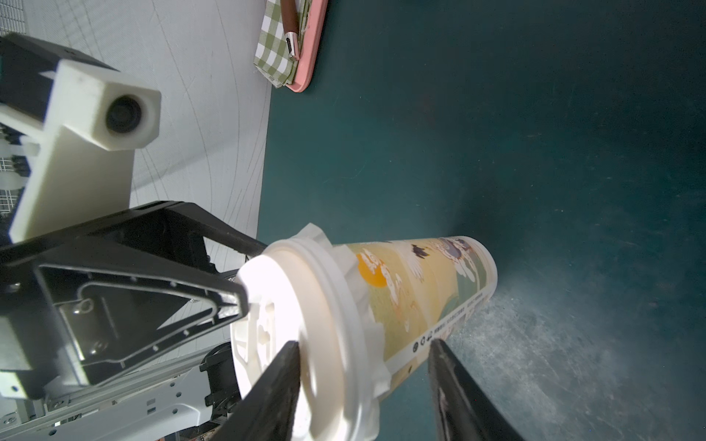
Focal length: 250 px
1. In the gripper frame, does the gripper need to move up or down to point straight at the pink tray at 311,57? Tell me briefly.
Move up.
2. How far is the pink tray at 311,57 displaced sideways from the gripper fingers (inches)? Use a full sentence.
Compared with the fingertips, the pink tray at 311,57 sits off to the side by 3.0 inches to the left.
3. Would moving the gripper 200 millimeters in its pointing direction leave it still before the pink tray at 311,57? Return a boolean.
true
